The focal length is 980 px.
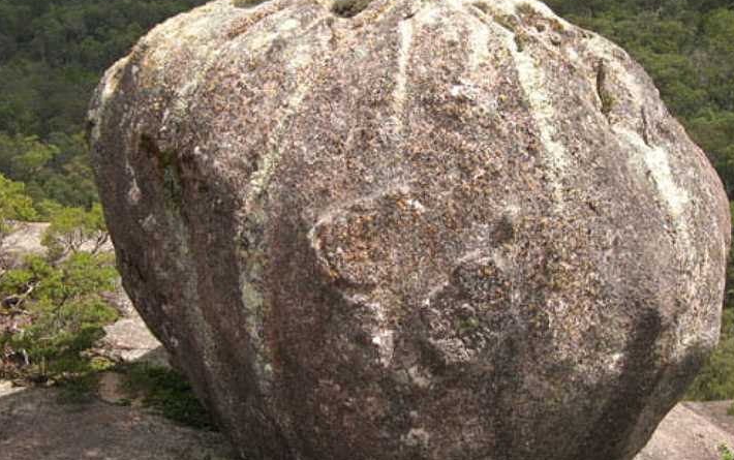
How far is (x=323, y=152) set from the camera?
9111 millimetres

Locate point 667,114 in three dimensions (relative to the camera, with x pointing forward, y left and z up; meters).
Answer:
(10.54, -3.26, 1.26)

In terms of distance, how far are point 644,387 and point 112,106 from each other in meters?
6.66

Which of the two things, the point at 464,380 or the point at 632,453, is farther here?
the point at 632,453

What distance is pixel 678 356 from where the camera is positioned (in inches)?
374

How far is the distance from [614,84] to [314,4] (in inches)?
130

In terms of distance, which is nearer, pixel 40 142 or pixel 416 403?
pixel 416 403

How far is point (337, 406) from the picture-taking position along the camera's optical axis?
29.9 ft

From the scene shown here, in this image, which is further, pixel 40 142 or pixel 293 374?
pixel 40 142

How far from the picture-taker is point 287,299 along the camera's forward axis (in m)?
9.09

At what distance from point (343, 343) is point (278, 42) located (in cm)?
321

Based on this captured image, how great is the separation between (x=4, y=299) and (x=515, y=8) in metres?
10.4

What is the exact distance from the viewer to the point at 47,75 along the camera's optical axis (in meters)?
79.0

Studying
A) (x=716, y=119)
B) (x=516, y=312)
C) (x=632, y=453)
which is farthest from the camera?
(x=716, y=119)

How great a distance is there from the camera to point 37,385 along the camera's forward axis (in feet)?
44.1

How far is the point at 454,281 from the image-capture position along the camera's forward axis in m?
8.61

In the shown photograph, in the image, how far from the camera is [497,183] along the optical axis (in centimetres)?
874

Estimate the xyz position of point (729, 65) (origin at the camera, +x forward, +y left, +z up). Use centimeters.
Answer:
(6300, -2356, 1069)

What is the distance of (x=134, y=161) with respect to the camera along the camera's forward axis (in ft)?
35.4

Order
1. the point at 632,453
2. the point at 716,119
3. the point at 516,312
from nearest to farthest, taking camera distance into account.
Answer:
the point at 516,312
the point at 632,453
the point at 716,119

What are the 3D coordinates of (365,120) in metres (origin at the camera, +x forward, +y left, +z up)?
(9.10, 0.01, 1.02)

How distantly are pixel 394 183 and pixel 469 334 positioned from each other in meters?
1.51

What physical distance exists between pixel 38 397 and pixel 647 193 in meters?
8.32
